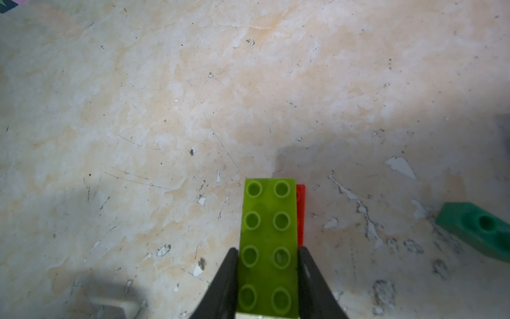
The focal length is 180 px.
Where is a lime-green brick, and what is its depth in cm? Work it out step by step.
Position in the image: (268, 245)
Edges: (239, 247), (297, 248)
Size in the image = sqrt((297 - 239)^2 + (248 - 247)^2) = 58 px
True size: about 2.8 cm
Depth = focal length * true size / size in the image = 180 * 2.8 / 58 = 8.7 cm
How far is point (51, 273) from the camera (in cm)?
18.0
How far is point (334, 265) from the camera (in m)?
0.123
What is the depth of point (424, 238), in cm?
11.5
